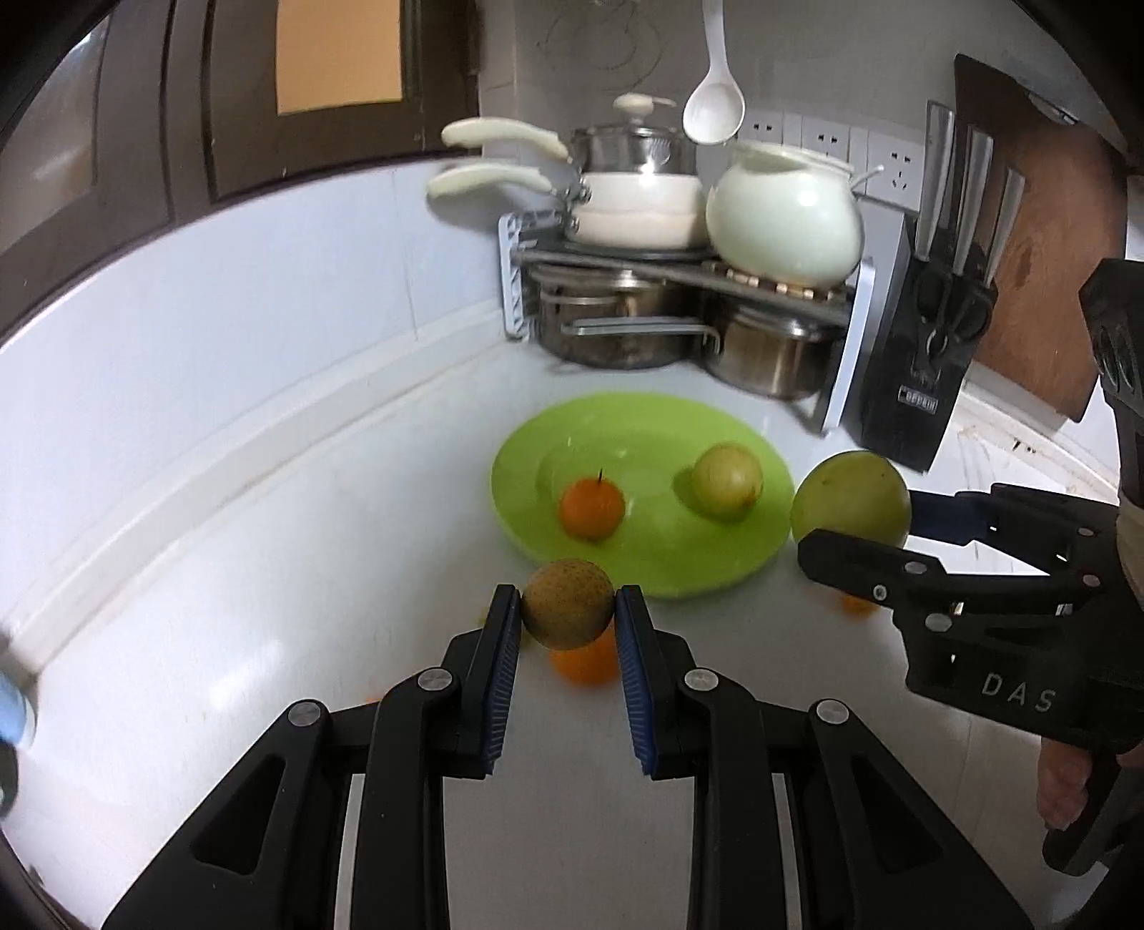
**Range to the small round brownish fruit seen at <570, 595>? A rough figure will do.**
11 cm

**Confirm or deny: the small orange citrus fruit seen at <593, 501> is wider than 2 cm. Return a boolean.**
True

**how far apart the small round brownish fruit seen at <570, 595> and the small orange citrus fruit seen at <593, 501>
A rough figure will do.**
15 cm

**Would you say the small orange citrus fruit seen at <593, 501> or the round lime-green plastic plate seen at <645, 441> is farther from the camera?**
The round lime-green plastic plate

